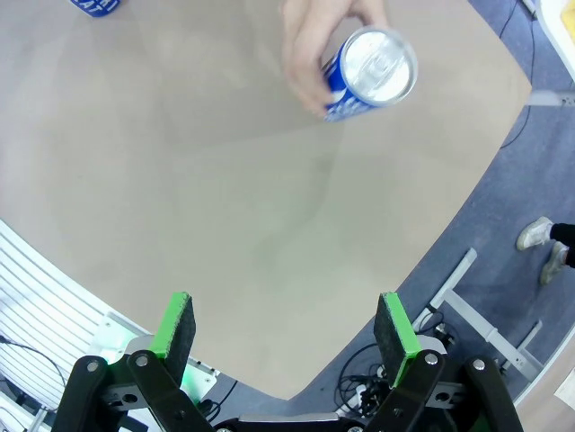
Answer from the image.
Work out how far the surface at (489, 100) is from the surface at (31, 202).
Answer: Best guess: 610 millimetres.
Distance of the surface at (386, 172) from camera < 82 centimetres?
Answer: yes
